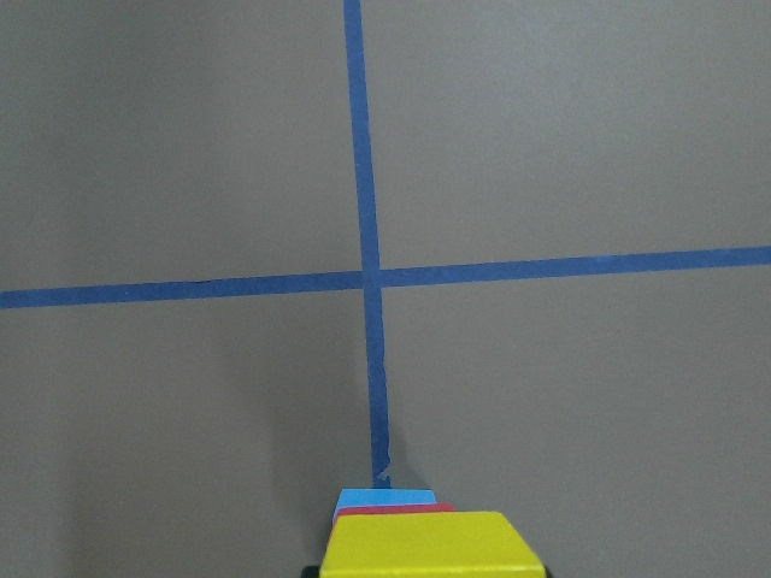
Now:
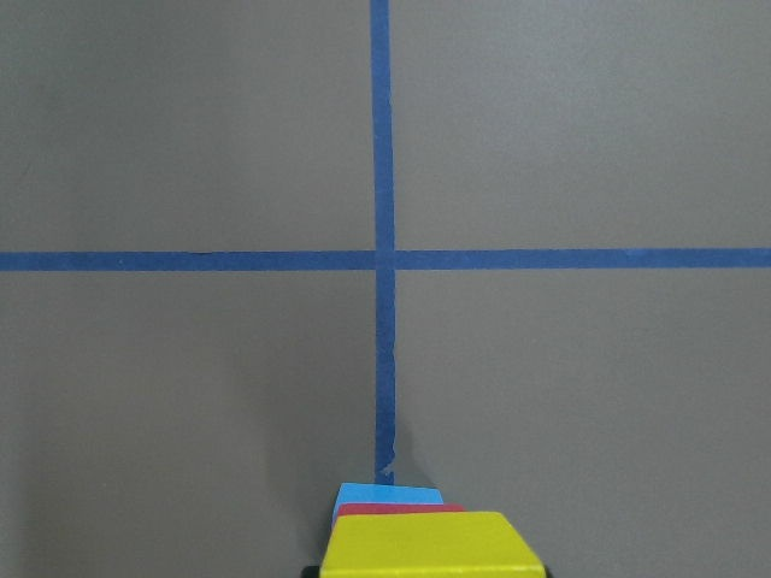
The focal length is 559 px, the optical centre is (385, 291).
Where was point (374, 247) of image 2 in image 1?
[360, 267]
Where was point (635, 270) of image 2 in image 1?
[604, 276]
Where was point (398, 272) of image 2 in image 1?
[384, 290]
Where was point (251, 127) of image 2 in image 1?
[240, 161]
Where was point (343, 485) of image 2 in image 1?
[343, 491]
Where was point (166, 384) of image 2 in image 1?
[174, 405]
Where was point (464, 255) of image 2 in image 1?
[445, 271]
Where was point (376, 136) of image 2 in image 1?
[357, 164]
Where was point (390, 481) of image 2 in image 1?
[387, 484]
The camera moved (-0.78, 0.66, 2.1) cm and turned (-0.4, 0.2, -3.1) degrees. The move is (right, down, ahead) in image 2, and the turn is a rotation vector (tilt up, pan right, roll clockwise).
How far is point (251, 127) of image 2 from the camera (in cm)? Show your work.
Match in image 1: (240, 161)
Lens distortion: small
With the camera's turn undone = (240, 161) rotated by (0.4, -0.2, 3.1) degrees = (245, 149)
Parallax in y = 149 − 127 = 22 px
Pixels from centre = 149 − 291 = -142 px
Depth = (focal length × move down − pixels from centre × move ahead) ÷ parallax = (559 × 0.66 − (-142) × 2.1) ÷ 22 = (368.94 − (-298.2)) ÷ 22 = 667.14 ÷ 22 = 30.3 cm
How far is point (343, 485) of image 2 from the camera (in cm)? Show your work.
Match in image 1: (343, 491)
Lens distortion: small
With the camera's turn undone = (343, 491) rotated by (0.4, -0.2, 3.1) degrees = (331, 484)
Parallax in x = 331 − 343 = -12 px
Pixels from centre = 331 − 385 = -54 px
Depth = (focal length × move right − pixels from centre × move ahead) ÷ parallax = (559 × (-0.78) − (-54) × 2.1) ÷ (-12) = (-436.02 − (-113.4)) ÷ (-12) = -322.62 ÷ (-12) = 26.9 cm
